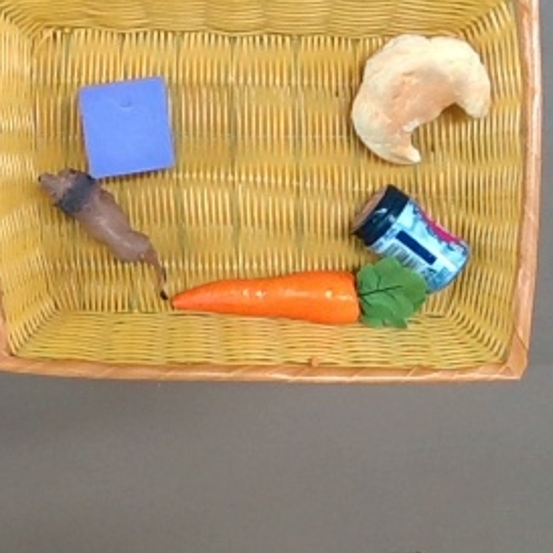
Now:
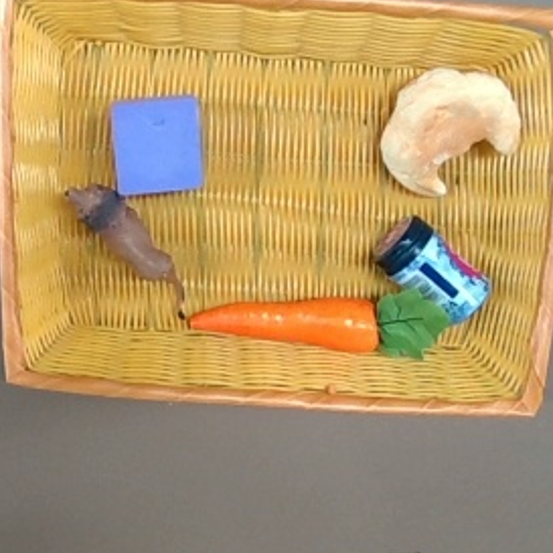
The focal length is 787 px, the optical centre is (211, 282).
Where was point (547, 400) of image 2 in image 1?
[533, 363]
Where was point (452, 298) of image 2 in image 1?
[431, 265]
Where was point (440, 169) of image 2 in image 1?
[413, 136]
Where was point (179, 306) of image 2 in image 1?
[161, 287]
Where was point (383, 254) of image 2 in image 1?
[360, 224]
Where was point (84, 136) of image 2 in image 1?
[58, 123]
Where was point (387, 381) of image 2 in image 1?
[371, 352]
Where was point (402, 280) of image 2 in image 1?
[380, 249]
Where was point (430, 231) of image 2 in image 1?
[405, 199]
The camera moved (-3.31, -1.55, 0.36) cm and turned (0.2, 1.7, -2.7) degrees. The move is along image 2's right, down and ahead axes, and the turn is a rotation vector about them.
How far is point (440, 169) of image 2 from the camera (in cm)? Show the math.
In image 1: (413, 136)
Lens distortion: small
Without the rotation = (413, 136) rotated by (-0.2, -1.7, 2.7) degrees = (395, 149)
Shift in x = 395 - 440 = -45 px
Pixels from centre = 395 - 211 = 184 px
Depth = (focal length * move right - pixels from centre * move ahead) / shift = (787 * (-3.31) - 184 * 0.36) / (-45) = (-2604.97 - 66.24) / (-45) = -2671.21 / (-45) = 59.4 cm
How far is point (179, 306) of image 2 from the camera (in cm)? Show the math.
In image 1: (161, 287)
Lens distortion: small
Without the rotation = (161, 287) rotated by (-0.2, -1.7, 2.7) degrees = (137, 287)
Shift in x = 137 - 179 = -42 px
Pixels from centre = 137 - 211 = -74 px
Depth = (focal length * move right - pixels from centre * move ahead) / shift = (787 * (-3.31) - (-74) * 0.36) / (-42) = (-2604.97 - (-26.64)) / (-42) = -2578.33 / (-42) = 61.4 cm
